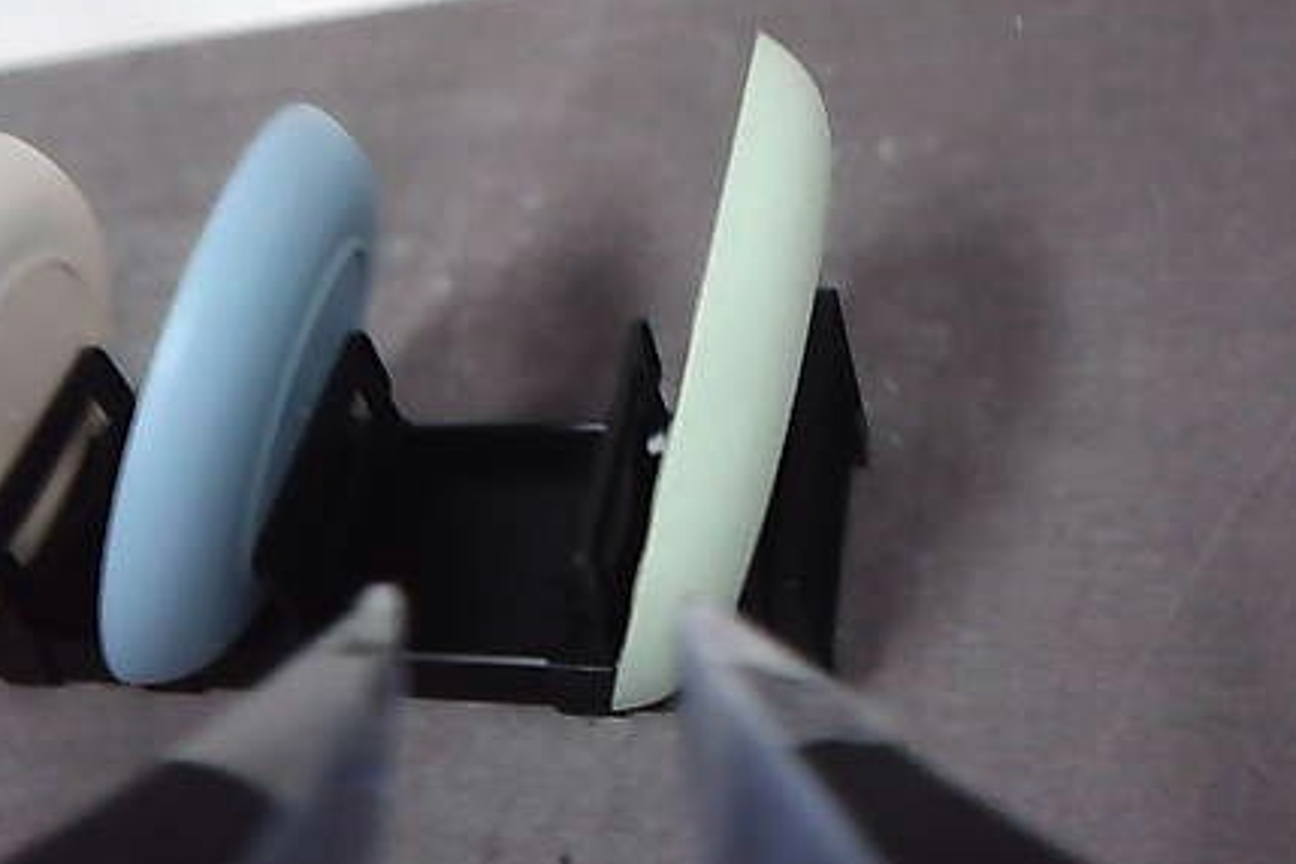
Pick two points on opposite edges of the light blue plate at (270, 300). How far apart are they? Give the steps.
Physical span: about 18.5 cm
Edges: (127, 681), (338, 124)
Apparent span = sqrt((338 - 127)^2 + (681 - 124)^2) = 596 px
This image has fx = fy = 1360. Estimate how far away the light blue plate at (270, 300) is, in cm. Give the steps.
Distance from the camera = focal length * physical span / apparent span = 1360 * 18.5 / 596 = 42.2 cm
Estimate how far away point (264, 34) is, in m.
0.865
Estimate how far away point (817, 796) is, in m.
0.091
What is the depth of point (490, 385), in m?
0.580
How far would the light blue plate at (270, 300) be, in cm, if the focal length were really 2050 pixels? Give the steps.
Distance from the camera = focal length * physical span / apparent span = 2050 * 18.5 / 596 = 63.6 cm
